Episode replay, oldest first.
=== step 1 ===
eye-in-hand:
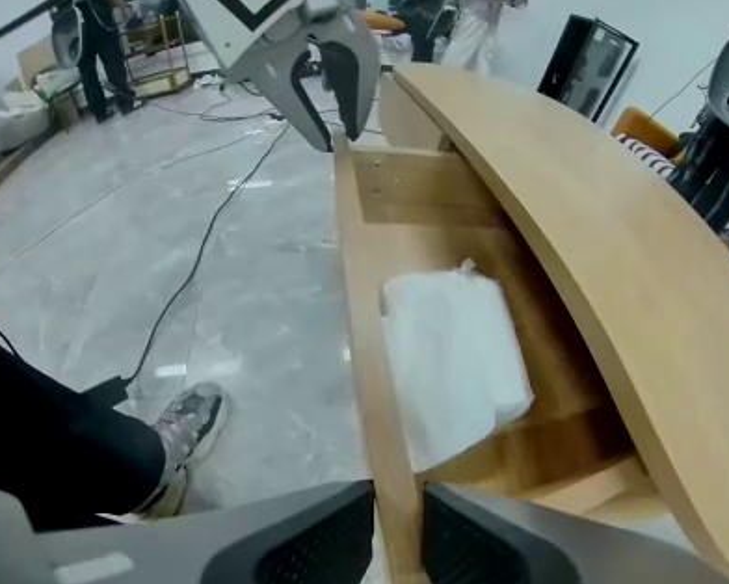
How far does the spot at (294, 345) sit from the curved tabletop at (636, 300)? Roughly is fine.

0.58 metres

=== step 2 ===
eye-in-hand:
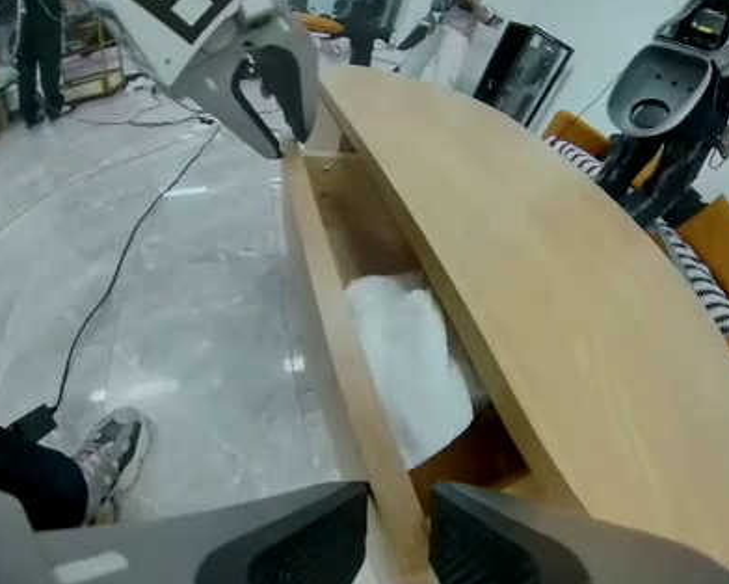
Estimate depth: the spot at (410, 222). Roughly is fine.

0.17 metres

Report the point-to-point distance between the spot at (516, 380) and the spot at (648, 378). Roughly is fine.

0.12 metres

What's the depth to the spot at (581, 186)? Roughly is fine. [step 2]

0.36 metres

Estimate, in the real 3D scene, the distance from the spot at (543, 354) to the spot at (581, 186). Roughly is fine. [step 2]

0.41 metres

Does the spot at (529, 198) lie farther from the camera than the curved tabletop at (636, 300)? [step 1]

yep

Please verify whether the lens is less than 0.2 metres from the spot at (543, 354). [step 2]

yep

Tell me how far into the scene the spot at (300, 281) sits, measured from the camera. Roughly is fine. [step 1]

0.72 metres

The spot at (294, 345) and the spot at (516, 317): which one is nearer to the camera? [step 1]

the spot at (516, 317)

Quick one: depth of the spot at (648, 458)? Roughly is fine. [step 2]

0.08 metres

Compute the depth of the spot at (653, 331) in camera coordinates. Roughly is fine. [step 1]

0.11 metres

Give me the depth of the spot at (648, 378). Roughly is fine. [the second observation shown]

0.12 metres

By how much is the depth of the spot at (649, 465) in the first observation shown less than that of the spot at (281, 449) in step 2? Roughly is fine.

0.37 metres

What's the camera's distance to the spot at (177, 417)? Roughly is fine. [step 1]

0.42 metres

